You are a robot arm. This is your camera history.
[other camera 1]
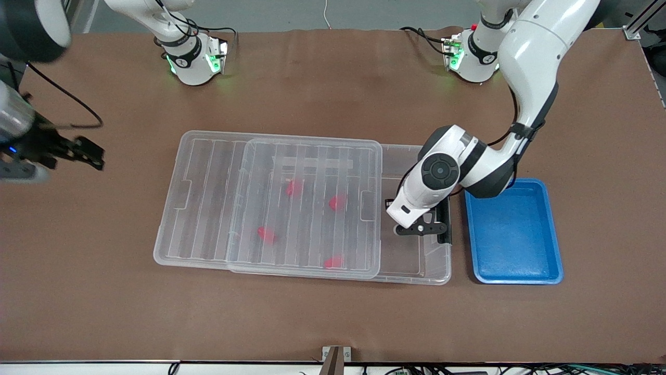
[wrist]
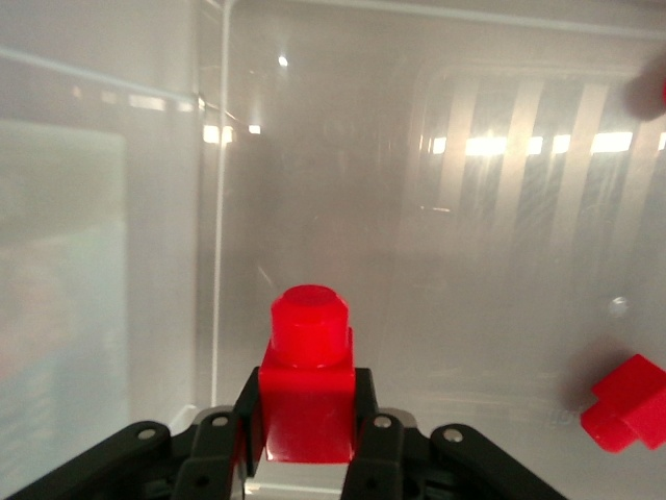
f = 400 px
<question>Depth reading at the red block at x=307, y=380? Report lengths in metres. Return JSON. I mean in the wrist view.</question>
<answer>{"result_m": 0.134}</answer>
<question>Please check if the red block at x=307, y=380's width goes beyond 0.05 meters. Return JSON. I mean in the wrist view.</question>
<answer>{"result": false}</answer>
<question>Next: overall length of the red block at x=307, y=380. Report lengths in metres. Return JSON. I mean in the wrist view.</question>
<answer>{"result_m": 0.063}</answer>
